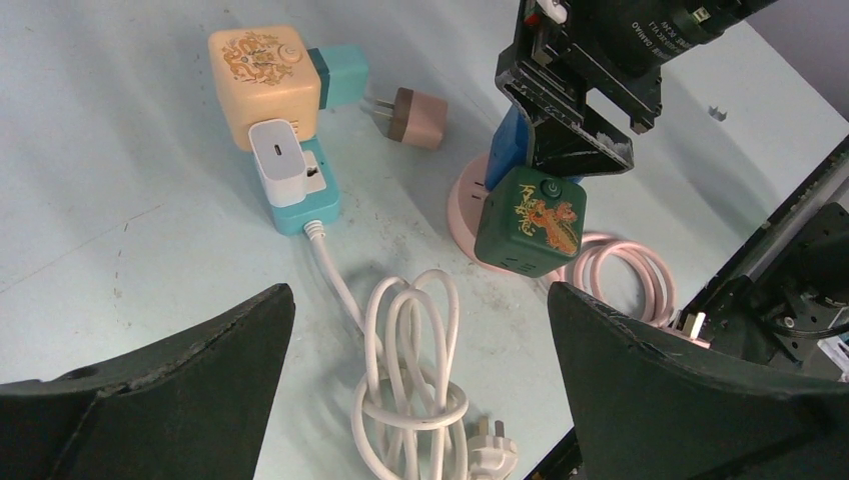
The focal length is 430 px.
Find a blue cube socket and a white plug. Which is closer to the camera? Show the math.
Blue cube socket: pixel (319, 205), depth ~ 30.4 cm
White plug: pixel (281, 164), depth ~ 26.3 cm
Comparison: 26.3 < 30.4
Answer: white plug
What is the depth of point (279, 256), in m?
0.316
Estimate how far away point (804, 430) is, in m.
0.051
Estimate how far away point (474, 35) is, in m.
0.442
